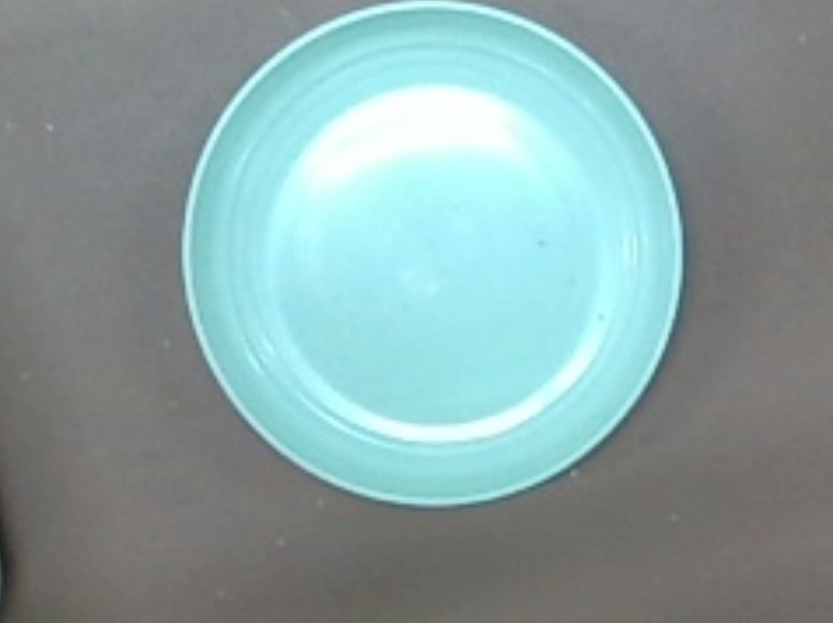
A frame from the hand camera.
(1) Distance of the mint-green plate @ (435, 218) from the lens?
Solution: 554 mm
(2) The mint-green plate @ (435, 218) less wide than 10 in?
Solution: Yes
